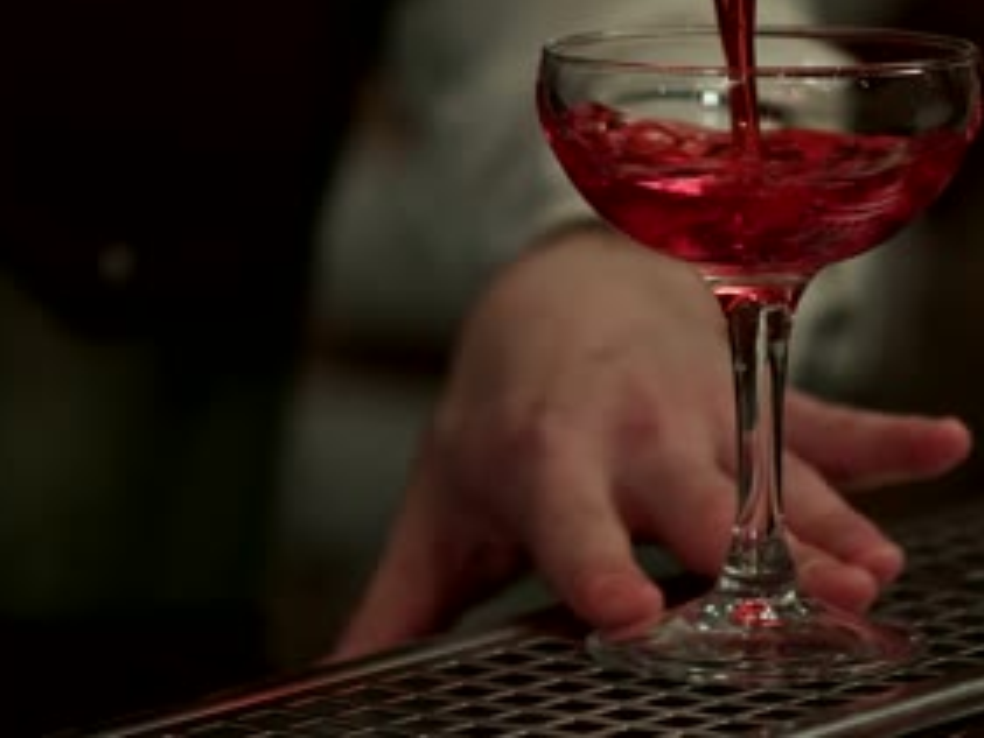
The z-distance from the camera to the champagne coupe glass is 102 cm.
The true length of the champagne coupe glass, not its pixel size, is 14 cm.
